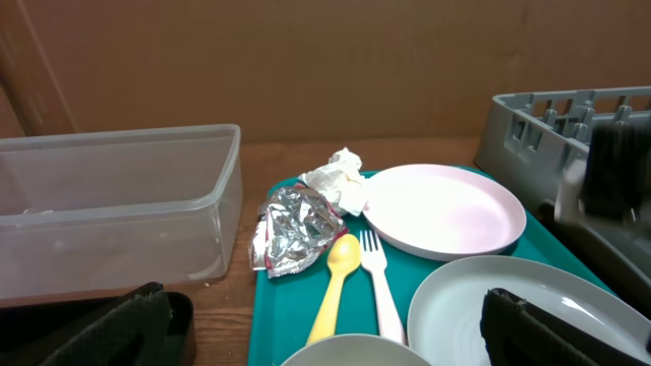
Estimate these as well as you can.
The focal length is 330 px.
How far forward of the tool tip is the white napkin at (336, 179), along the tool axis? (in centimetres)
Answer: 27.1 cm
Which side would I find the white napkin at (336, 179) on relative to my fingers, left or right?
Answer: right
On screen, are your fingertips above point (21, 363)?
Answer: yes
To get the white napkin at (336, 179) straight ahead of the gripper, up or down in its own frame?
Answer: down
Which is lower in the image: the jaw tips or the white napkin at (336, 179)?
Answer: the jaw tips
